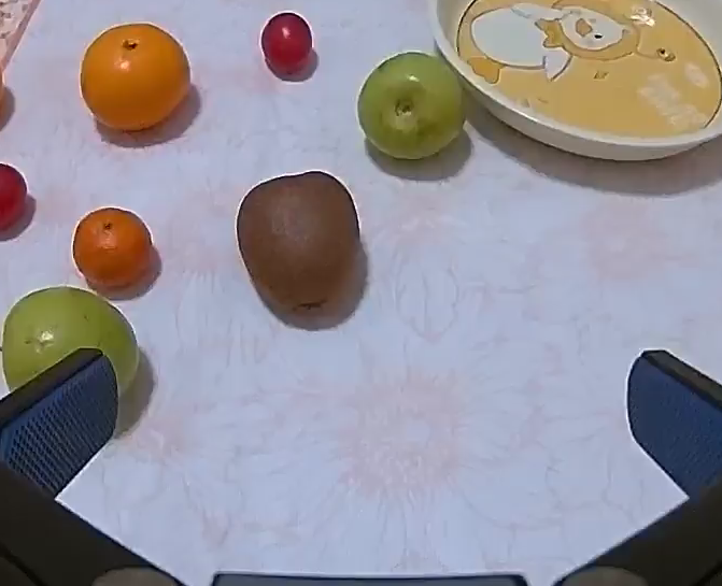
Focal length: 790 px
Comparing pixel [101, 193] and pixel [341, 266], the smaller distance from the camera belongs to pixel [341, 266].
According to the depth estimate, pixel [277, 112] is 0.424 m from the camera.
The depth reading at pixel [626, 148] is 0.370 m.
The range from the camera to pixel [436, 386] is 0.336 m.
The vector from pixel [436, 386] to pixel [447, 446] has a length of 0.028 m.
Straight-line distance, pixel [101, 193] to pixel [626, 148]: 0.261 m.
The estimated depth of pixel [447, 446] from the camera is 0.321 m.
